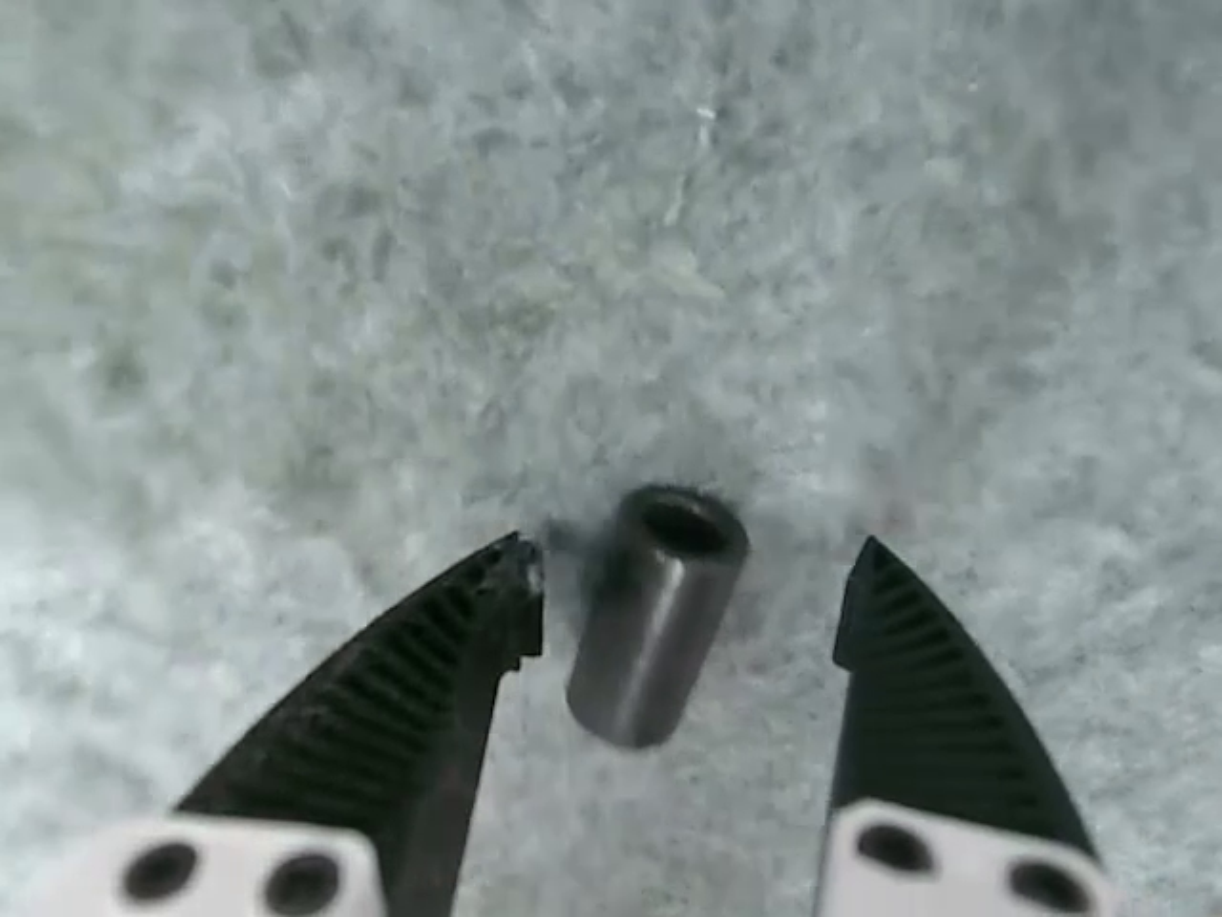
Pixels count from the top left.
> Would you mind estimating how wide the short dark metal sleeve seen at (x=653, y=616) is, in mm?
18 millimeters.
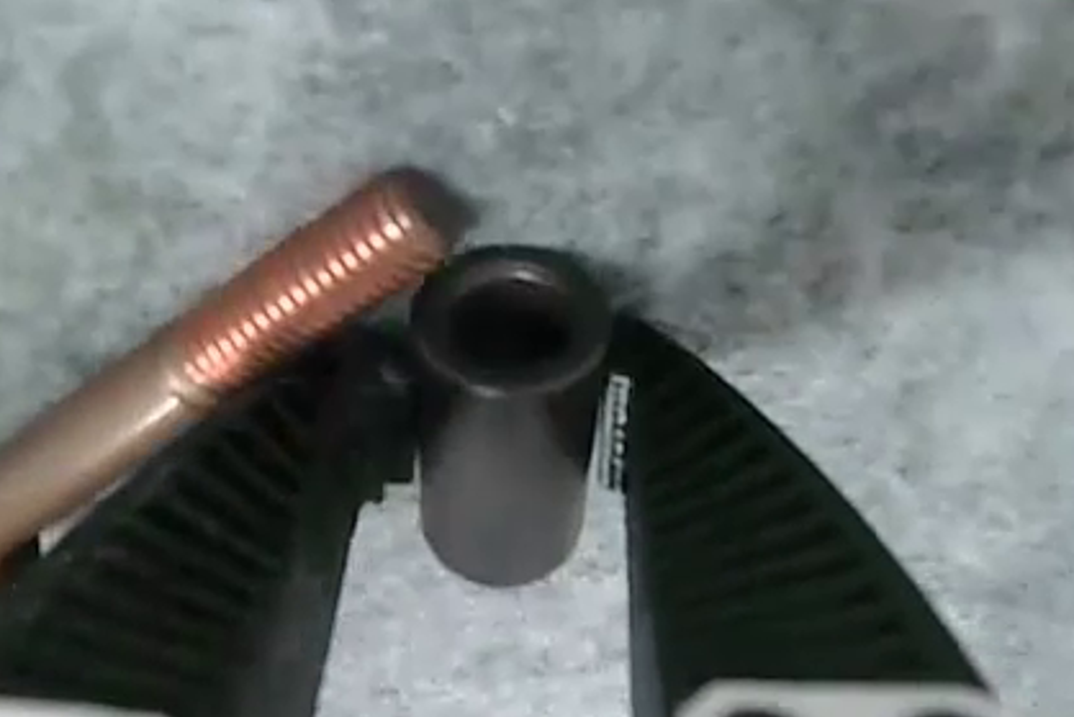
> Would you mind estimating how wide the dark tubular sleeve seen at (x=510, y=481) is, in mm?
15 millimeters.
